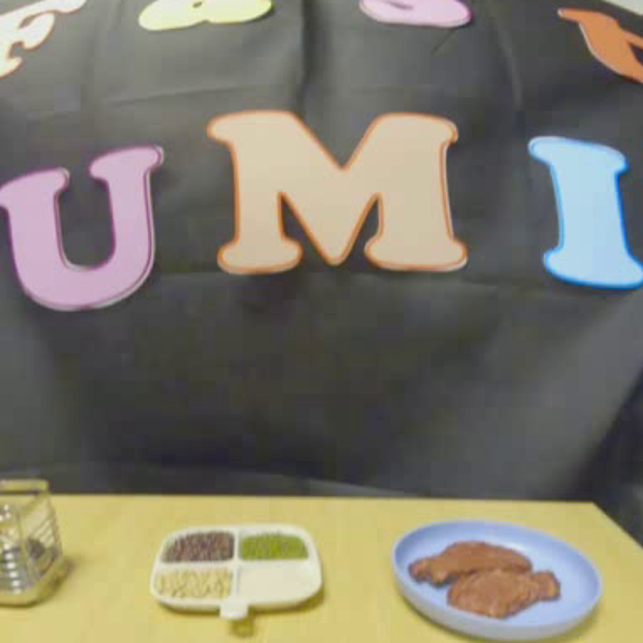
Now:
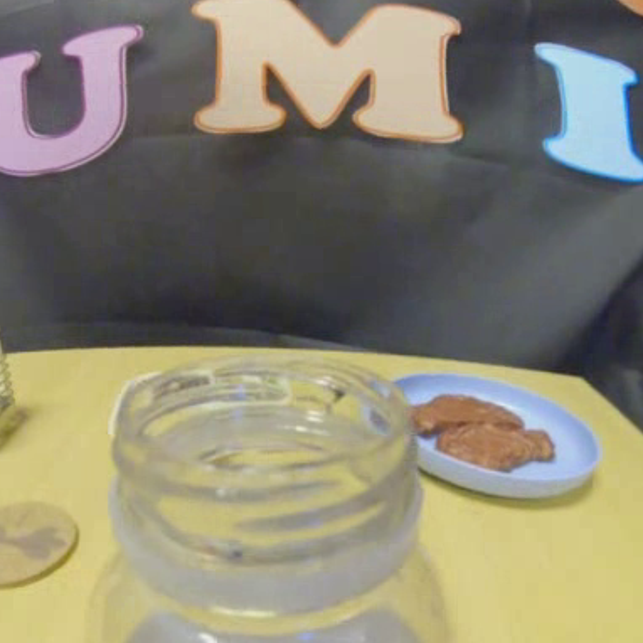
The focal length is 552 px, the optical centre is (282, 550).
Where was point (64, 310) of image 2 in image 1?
[103, 450]
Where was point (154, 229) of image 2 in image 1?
[186, 375]
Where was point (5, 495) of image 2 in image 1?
out of view
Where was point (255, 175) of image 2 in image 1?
[276, 315]
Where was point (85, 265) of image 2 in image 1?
[123, 407]
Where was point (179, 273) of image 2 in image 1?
[211, 418]
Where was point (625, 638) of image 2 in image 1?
out of view
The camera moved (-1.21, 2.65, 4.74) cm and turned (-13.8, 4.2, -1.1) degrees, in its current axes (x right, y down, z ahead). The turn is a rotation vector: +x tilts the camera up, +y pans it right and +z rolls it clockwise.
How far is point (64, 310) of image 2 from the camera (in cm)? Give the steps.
Same point in image 1: (103, 450)
Lens distortion: too large to triangulate
Depth by eye ≈ 72.5 cm
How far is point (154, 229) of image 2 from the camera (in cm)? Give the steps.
Same point in image 1: (186, 375)
Lens distortion: too large to triangulate
Depth by eye ≈ 61.8 cm
